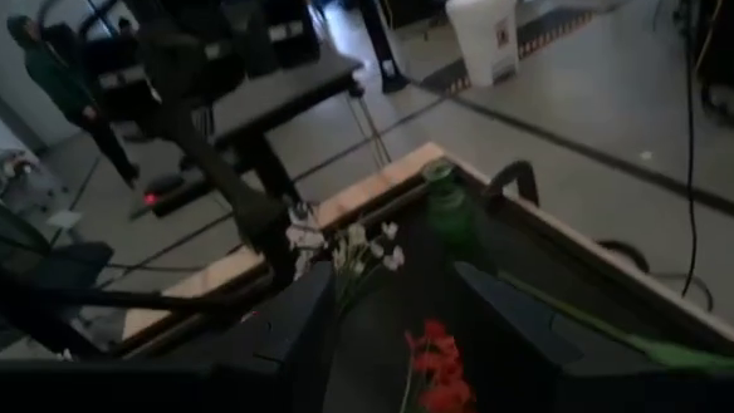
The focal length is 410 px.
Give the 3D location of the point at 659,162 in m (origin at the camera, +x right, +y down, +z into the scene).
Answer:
(1.299, -0.196, 1.839)

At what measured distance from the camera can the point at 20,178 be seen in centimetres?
421.3

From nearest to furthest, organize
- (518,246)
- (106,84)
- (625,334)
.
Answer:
(106,84), (625,334), (518,246)

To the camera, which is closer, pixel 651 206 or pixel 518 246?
pixel 518 246

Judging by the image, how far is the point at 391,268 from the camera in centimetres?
67.2

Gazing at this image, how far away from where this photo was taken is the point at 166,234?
300.2 centimetres

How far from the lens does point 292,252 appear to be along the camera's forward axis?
0.731m

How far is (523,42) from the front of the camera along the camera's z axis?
135.05 inches

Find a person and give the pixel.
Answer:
[58, 73]

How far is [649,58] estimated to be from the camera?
99.50 inches

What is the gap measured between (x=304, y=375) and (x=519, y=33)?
13.406ft

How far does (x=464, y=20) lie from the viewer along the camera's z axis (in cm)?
276.3

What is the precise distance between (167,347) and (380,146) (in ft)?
7.587

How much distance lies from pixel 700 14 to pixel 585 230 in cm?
125.9

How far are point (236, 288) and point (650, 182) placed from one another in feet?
5.856

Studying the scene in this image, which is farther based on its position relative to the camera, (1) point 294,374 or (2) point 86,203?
(2) point 86,203

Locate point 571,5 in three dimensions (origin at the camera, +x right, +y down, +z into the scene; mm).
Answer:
(1802, -1779, 3640)

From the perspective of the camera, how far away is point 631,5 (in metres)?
3.205
